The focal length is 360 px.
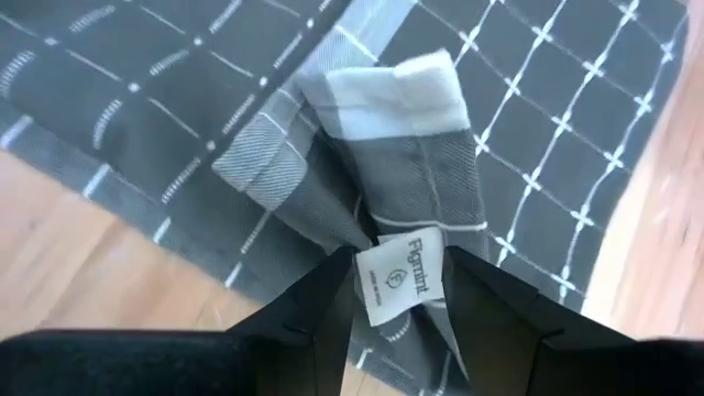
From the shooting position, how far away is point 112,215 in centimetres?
13.3

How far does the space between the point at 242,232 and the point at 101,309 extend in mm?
56

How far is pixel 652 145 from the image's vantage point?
204mm

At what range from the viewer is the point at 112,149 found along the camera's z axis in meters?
0.13

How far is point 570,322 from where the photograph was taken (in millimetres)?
60

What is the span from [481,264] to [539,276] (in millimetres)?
104

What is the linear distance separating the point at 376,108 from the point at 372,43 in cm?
6.1

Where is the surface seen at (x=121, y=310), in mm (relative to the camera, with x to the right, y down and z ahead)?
(-86, 40, 129)

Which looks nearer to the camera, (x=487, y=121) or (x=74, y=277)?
(x=74, y=277)

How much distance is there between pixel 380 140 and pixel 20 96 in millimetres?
130

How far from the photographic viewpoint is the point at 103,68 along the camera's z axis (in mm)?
134

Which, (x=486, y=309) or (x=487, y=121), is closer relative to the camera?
(x=486, y=309)

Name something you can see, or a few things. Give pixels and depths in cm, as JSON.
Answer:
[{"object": "white care label", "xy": [400, 283], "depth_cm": 12.3}]

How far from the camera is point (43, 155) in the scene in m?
0.13

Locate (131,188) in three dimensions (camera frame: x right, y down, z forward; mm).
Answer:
(-85, -5, 134)

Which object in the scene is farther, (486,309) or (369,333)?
(369,333)

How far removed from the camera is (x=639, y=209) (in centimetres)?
19.5

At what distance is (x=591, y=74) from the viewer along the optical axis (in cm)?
19.5
